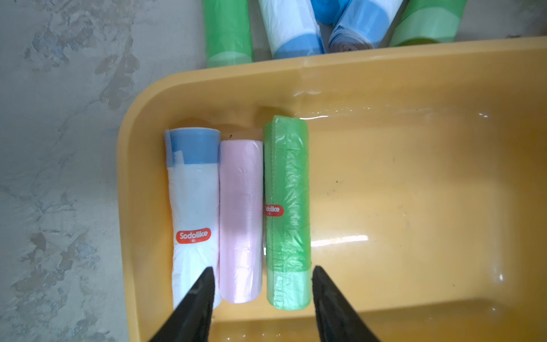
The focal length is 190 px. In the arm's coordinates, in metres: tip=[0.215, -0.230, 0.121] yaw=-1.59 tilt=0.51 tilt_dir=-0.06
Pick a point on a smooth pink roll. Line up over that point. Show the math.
Smooth pink roll: pixel (240, 222)
Going straight down, the gripper lands at: (262, 231)
Error right in the picture ~ -0.018 m
Error up in the picture ~ 0.008 m
Picture right, in the arm's axes = (cos(yaw), sin(yaw)) = (cos(-1.59), sin(-1.59)) = (-0.019, -1.000)
Picture up, in the arm's axes = (-sin(yaw), cos(yaw)) = (1.000, -0.019)
Move = error right * picture right + error up * picture up = -0.018 * (-0.019, -1.000) + 0.008 * (1.000, -0.019) = (0.008, 0.018) m
Goal = tip + move = (0.215, -0.230) + (0.008, 0.018) = (0.223, -0.212) m
Distance to move = sqrt(0.008**2 + 0.018**2) = 0.01970 m
Already lined up (within 0.02 m)? 0.01970 < 0.02, so yes
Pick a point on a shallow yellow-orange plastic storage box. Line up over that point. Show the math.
Shallow yellow-orange plastic storage box: pixel (128, 207)
Going straight down, the gripper lands at: (262, 231)
Error right in the picture ~ -0.092 m
Error up in the picture ~ 0.025 m
Picture right, in the arm's axes = (cos(yaw), sin(yaw)) = (cos(-1.59), sin(-1.59)) = (-0.019, -1.000)
Picture up, in the arm's axes = (-sin(yaw), cos(yaw)) = (1.000, -0.019)
Move = error right * picture right + error up * picture up = -0.092 * (-0.019, -1.000) + 0.025 * (1.000, -0.019) = (0.027, 0.092) m
Goal = tip + move = (0.215, -0.230) + (0.027, 0.092) = (0.242, -0.138) m
Distance to move = sqrt(0.027**2 + 0.092**2) = 0.096 m
Already lined up (within 0.02 m)? 0.096 >= 0.02, so no
